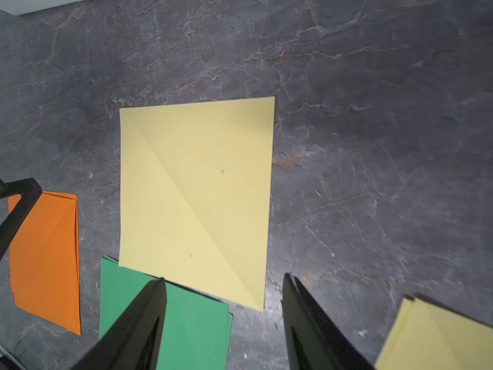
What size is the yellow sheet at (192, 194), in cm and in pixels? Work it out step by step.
Real span ~ 18.9 cm
Endpoints: (188, 286), (197, 103)
Span in pixels = sqrt((197 - 188)**2 + (286 - 103)**2) = 183 px
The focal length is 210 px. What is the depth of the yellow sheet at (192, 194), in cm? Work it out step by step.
Depth = focal length * real span / span in pixels = 210 * 18.9 / 183 = 21.7 cm
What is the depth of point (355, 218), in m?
0.170
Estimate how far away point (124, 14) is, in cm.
25.3
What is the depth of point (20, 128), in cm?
35.4
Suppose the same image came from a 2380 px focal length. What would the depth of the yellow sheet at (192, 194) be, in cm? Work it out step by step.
Depth = focal length * real span / span in pixels = 2380 * 18.9 / 183 = 245.8 cm
